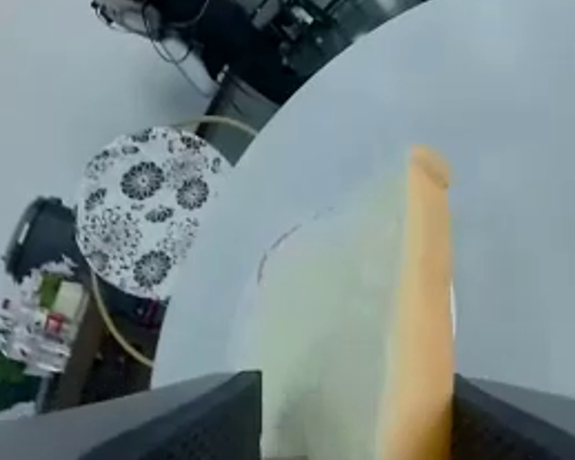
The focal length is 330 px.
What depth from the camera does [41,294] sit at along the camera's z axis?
937 millimetres

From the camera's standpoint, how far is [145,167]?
76.5 centimetres

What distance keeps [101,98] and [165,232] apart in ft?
8.593

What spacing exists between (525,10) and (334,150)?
17.1 cm

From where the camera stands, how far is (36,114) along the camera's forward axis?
2.363 meters

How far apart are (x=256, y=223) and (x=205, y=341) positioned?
11.6cm

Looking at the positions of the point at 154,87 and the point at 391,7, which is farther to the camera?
the point at 154,87

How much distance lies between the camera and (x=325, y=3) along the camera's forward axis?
2541 mm

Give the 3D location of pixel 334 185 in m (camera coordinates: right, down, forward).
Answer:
(0.035, -0.034, 0.251)

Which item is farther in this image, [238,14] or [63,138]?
[63,138]

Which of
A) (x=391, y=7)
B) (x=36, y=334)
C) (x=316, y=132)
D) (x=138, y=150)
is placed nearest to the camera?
(x=316, y=132)

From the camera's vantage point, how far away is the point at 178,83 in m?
3.244

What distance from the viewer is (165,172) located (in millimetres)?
775

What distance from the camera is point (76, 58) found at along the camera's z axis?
260.4 cm

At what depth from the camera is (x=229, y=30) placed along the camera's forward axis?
57.35 inches

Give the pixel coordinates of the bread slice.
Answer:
(369, 336)

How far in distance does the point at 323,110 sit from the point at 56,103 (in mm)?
3079

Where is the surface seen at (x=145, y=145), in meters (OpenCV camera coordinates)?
(-0.329, -0.189, 0.744)
